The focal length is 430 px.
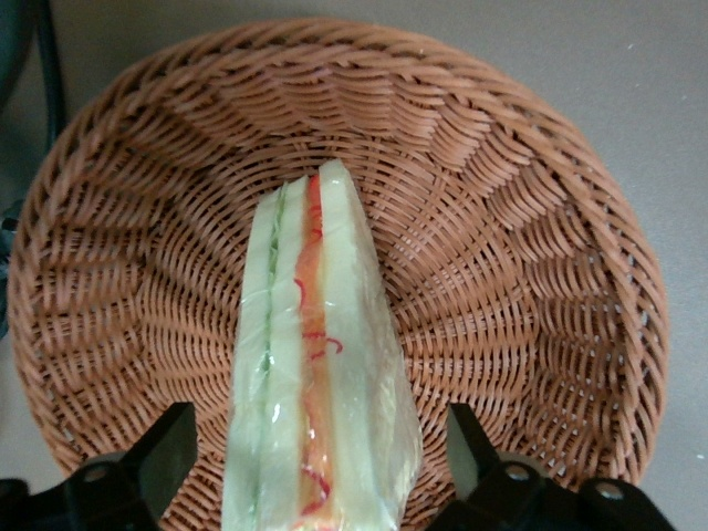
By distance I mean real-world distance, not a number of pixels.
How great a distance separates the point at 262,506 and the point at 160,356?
6.00 inches

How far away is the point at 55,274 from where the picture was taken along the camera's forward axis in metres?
0.204

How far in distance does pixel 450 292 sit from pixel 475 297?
12 mm

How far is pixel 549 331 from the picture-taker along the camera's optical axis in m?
0.207

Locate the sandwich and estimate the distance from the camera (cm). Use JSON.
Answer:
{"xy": [315, 376], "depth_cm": 13.6}

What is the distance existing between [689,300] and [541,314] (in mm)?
76

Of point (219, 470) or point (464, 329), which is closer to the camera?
point (464, 329)

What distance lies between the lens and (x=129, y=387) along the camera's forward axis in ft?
0.804

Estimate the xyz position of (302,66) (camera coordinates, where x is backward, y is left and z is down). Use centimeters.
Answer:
(-16.1, 2.1, -7.7)

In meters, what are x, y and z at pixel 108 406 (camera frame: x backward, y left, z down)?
(-0.236, 0.137, 0.075)

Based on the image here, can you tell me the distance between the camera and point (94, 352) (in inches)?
9.01

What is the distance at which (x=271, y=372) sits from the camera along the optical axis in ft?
0.455

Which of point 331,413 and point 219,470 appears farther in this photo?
point 219,470

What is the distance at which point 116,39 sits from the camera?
8.53 inches

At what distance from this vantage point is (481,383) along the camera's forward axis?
0.719 ft

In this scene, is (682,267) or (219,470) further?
(219,470)

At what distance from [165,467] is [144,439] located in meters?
0.011

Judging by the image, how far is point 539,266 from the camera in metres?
0.196
